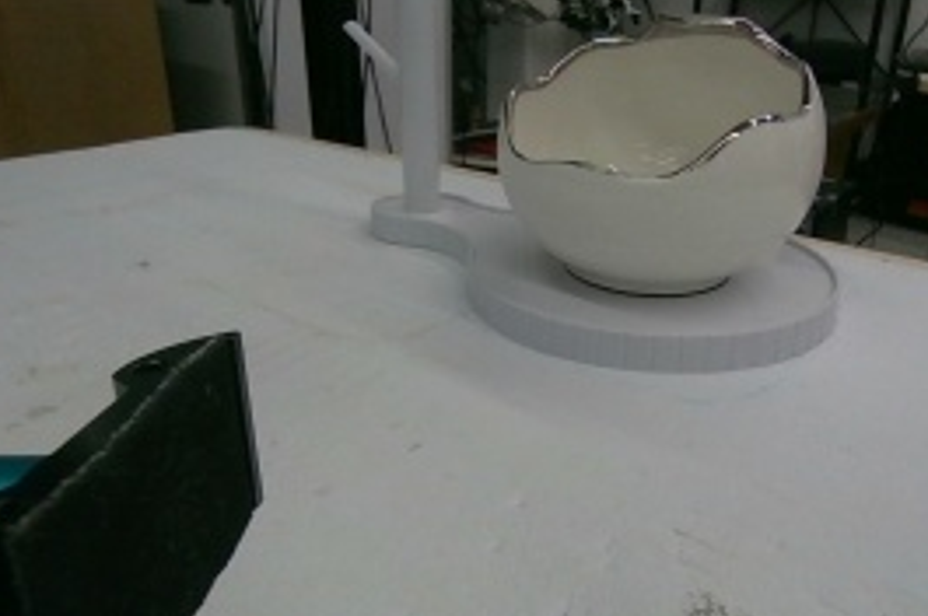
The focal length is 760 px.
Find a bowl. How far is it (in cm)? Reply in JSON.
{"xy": [667, 131], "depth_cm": 33.6}
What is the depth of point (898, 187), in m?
2.046
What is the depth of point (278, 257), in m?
0.392
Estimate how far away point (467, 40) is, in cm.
234.2
